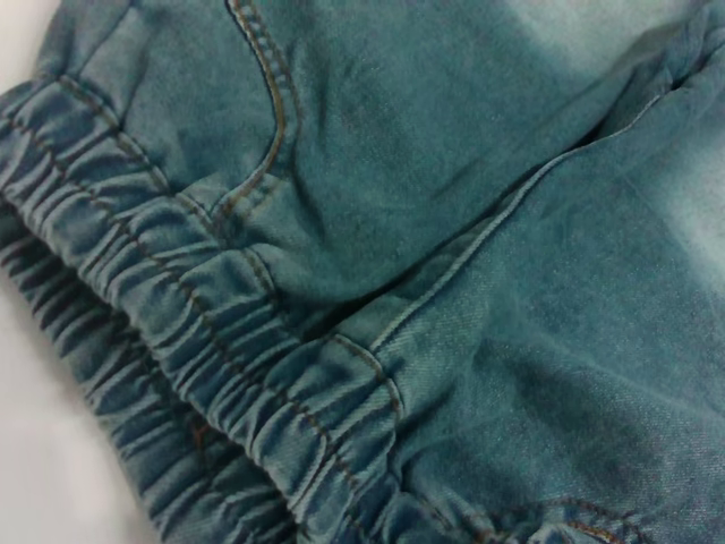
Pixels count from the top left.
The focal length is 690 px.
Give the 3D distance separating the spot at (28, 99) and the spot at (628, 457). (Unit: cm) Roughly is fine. They're about 23 cm apart.
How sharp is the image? Somewhat soft and grainy
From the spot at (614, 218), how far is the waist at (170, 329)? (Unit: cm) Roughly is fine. Roughly 20 cm in a straight line.
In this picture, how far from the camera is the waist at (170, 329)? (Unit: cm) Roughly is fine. About 18 cm from the camera.
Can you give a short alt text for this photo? Close-up of a faded blue denim garment with a gathered waistband, lying on a pale surface.
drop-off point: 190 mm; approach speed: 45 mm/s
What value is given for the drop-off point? The drop-off point is given as 190 mm.
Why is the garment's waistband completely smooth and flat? It isn't smooth and flat; the waistband is gathered and puckered.
